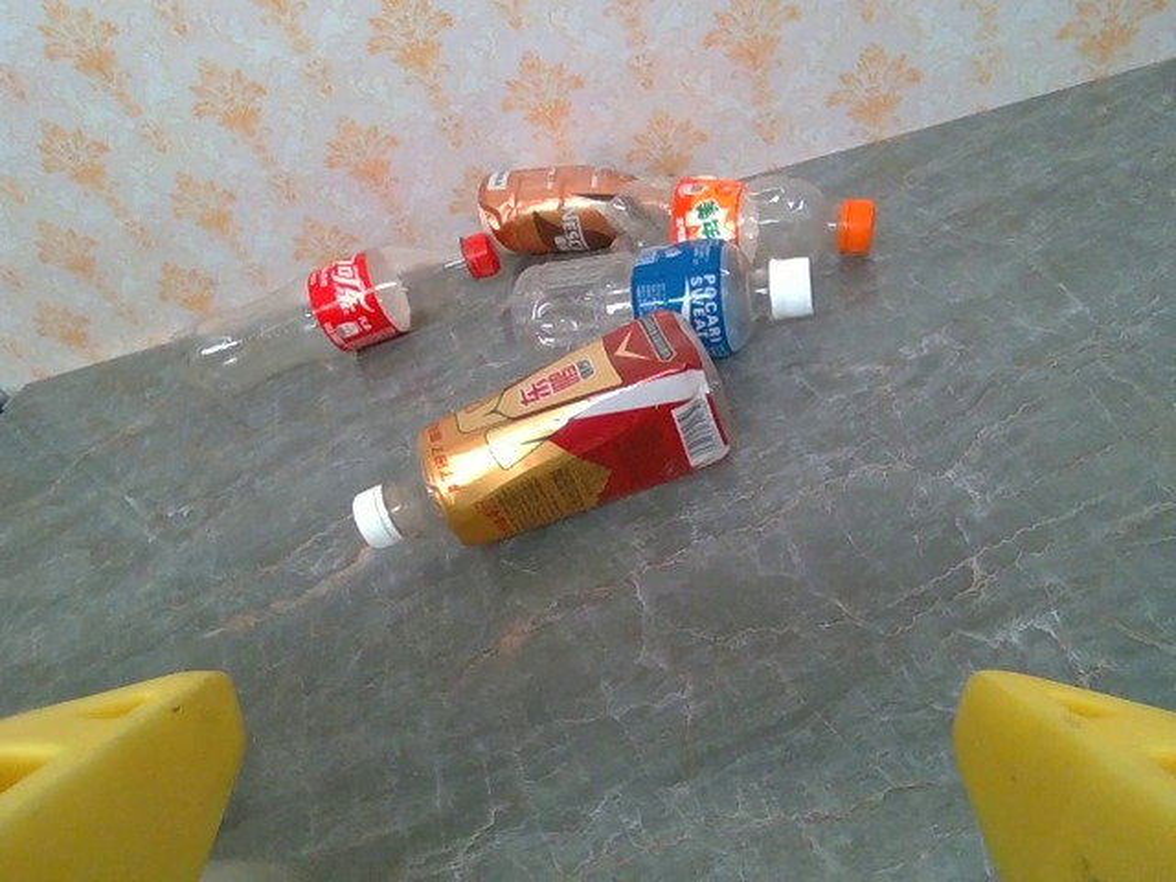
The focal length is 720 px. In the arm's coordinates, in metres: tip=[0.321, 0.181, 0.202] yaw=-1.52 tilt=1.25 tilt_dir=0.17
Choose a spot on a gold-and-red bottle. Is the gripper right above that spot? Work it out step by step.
Gold-and-red bottle: pixel (572, 434)
Where the gripper would land: below the image
Gap right in the image ≈ -0.057 m
Gap up in the image ≈ 0.184 m
Image right, in the arm's axes = (cos(yaw), sin(yaw)) = (cos(-1.52), sin(-1.52)) = (0.051, -0.999)
Image up, in the arm's axes = (-sin(yaw), cos(yaw)) = (0.999, 0.051)
Move = gap right × image right + gap up × image up = -0.057 × (0.051, -0.999) + 0.184 × (0.999, 0.051) = (0.181, 0.066) m
New position = tip + move = (0.321, 0.181) + (0.181, 0.066) = (0.502, 0.247) m
Distance to move = √(0.181² + 0.066²) = 0.193 m
Lined up (within 0.02 m)? 0.193 ≥ 0.02, so no
